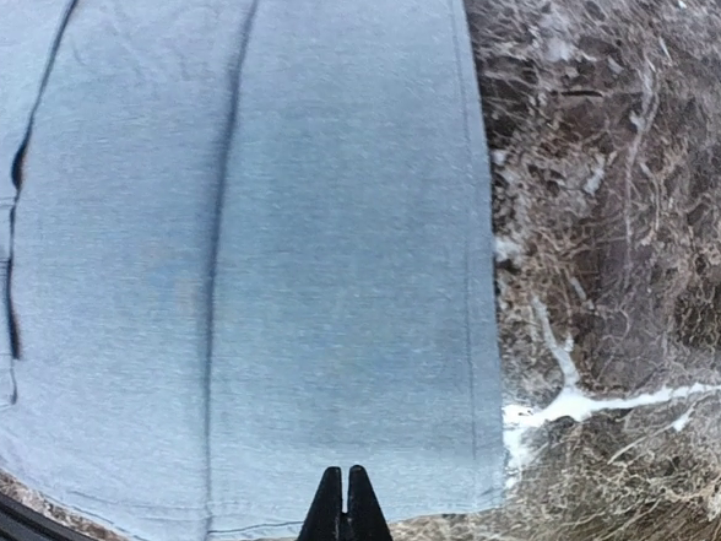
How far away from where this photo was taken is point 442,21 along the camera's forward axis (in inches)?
5.33

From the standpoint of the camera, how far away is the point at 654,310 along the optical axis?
0.133 metres

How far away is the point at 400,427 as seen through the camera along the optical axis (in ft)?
0.472

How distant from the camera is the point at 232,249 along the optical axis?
0.147 m

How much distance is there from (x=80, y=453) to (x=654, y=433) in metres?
0.255

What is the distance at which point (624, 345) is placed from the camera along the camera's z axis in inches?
5.29

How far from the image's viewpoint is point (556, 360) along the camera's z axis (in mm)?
137

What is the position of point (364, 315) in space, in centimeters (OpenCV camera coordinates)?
(0.1, 1.6, 14.4)

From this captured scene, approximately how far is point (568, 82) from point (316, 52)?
9.4 cm

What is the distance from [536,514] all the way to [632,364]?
70 millimetres

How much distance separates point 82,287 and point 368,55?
148 millimetres

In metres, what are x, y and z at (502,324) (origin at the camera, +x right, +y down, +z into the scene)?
(0.049, 0.019, 0.139)

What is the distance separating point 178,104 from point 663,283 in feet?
0.655

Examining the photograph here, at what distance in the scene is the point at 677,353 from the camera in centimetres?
13.2

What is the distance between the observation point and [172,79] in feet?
0.473

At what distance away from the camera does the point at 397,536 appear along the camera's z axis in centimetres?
14.6

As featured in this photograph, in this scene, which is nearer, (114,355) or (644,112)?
(644,112)

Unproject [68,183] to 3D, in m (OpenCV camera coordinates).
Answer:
(-0.128, -0.038, 0.150)

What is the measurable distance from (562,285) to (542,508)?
0.296ft

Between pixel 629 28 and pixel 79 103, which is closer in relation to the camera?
pixel 629 28
